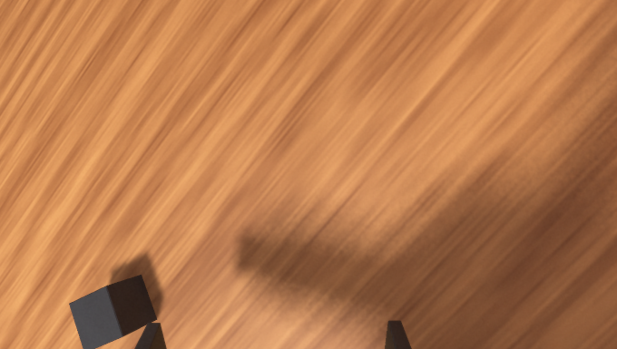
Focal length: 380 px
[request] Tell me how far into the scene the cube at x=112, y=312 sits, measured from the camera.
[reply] 16.6 centimetres
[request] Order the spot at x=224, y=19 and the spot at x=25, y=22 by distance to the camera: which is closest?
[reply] the spot at x=224, y=19
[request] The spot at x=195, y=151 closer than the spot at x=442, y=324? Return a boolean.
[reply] false
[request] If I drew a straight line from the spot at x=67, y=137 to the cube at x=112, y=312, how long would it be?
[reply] 10.0 centimetres
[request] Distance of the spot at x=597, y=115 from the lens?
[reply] 13.9 centimetres
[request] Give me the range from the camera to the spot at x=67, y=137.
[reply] 20.6 centimetres
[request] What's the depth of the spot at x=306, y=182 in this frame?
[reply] 16.8 centimetres
